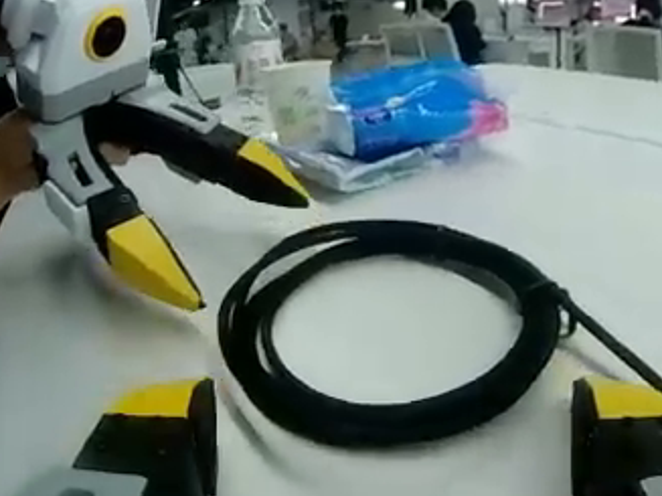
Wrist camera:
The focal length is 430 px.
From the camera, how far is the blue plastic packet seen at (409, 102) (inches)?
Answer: 12.6 in
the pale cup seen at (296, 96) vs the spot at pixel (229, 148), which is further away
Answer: the pale cup seen at (296, 96)
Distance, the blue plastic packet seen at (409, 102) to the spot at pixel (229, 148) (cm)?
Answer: 16.2 cm
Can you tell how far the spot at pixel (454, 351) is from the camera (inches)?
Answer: 6.0 in
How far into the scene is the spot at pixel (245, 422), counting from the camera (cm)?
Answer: 13.5 cm
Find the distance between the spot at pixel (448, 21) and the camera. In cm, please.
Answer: 270.9 cm
